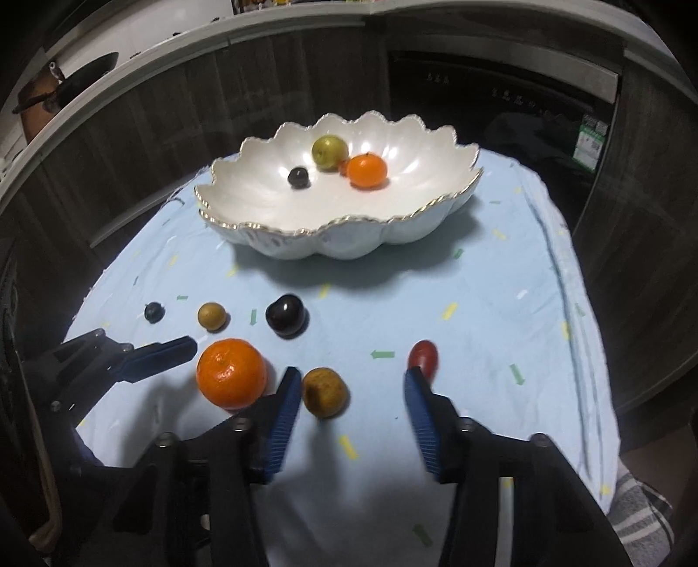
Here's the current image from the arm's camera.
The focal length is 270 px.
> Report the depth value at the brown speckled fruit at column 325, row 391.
Looks like 136 millimetres.
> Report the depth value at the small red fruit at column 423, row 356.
Looks like 149 millimetres.
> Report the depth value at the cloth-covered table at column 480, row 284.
Looks like 193 millimetres.
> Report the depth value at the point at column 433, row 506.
Looks like 105 millimetres.
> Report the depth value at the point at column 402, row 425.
Looks like 138 millimetres.
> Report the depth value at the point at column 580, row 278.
Looks like 184 millimetres.
